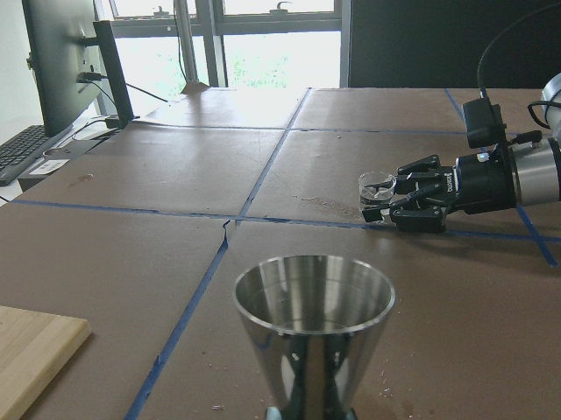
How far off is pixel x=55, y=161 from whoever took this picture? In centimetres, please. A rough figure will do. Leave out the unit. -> 91
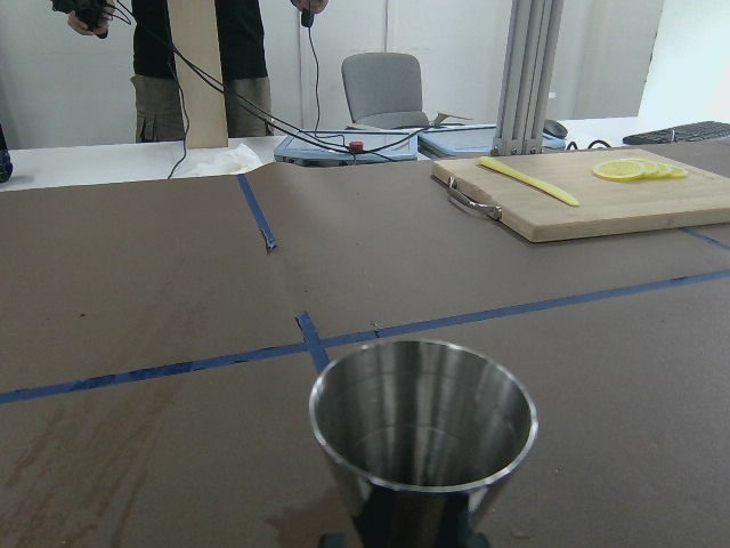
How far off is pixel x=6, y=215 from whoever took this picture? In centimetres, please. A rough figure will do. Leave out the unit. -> 54
